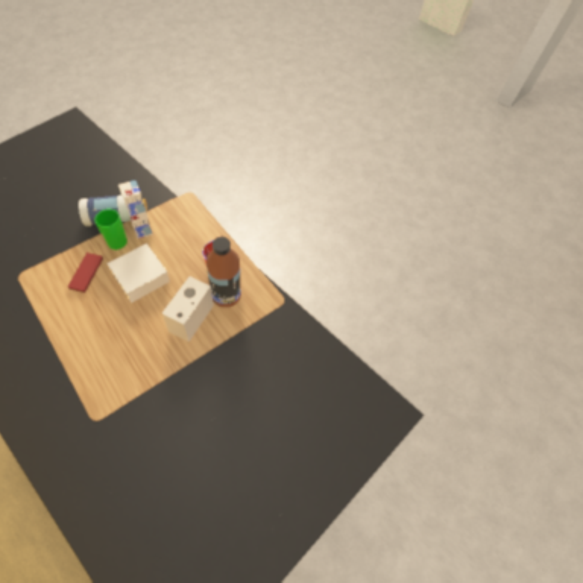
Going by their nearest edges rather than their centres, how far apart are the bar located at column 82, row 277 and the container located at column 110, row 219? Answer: 0.026 meters
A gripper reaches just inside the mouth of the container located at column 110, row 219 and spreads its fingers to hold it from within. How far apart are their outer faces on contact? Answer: 0.043 meters
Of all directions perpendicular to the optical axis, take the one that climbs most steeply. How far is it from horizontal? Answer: 32 deg
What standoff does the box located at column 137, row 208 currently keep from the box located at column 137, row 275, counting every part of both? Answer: 0.046 meters
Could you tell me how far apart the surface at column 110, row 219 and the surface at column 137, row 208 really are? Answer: 0.075 meters
